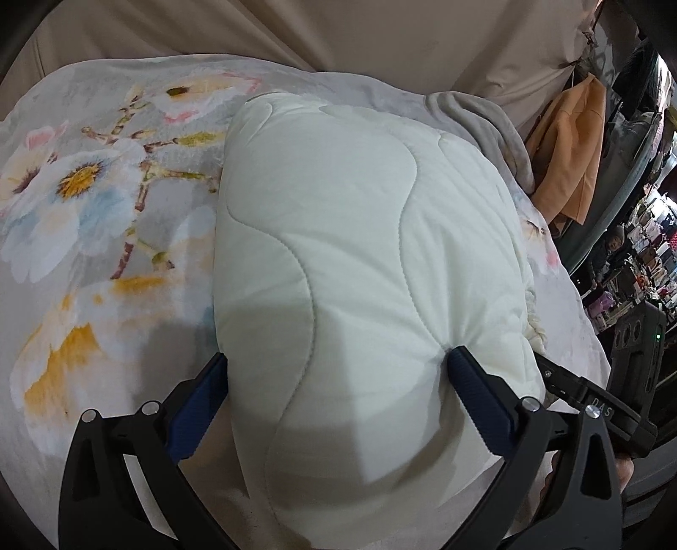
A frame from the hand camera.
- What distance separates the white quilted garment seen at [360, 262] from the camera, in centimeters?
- About 11.1 cm.
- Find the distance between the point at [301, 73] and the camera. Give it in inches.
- About 15.1 in.
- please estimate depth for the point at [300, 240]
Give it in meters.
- About 0.111 m.
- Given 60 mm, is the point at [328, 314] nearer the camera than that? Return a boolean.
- False
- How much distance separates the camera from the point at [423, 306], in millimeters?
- About 112 mm.
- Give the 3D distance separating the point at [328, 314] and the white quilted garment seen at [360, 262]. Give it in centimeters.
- About 2.7 cm.
